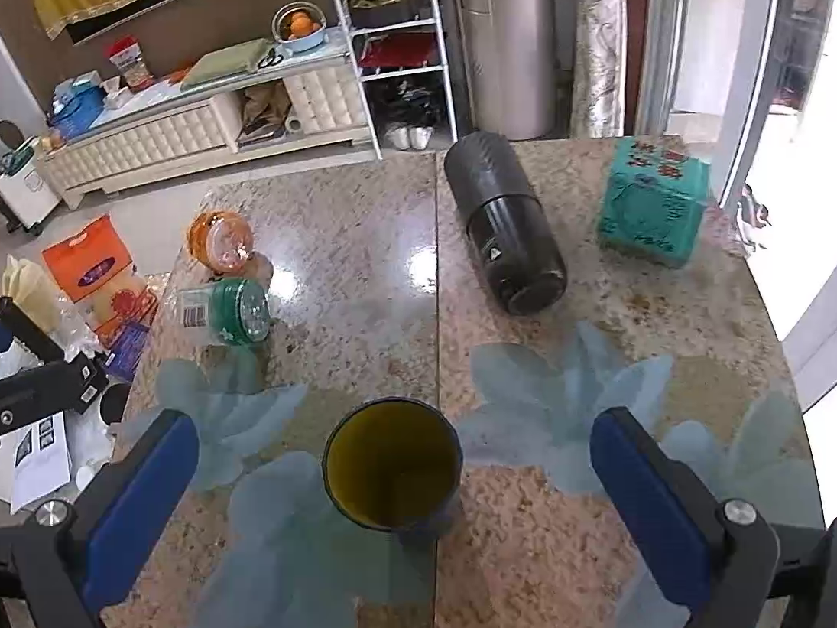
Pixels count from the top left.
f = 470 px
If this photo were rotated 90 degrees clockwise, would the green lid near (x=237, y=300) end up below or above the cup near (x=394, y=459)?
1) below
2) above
2
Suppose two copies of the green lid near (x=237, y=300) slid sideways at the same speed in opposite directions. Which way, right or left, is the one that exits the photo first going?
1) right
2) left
2
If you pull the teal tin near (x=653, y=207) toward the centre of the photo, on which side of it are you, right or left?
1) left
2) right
1
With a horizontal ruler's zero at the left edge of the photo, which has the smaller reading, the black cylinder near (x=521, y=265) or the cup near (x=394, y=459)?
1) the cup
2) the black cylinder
1
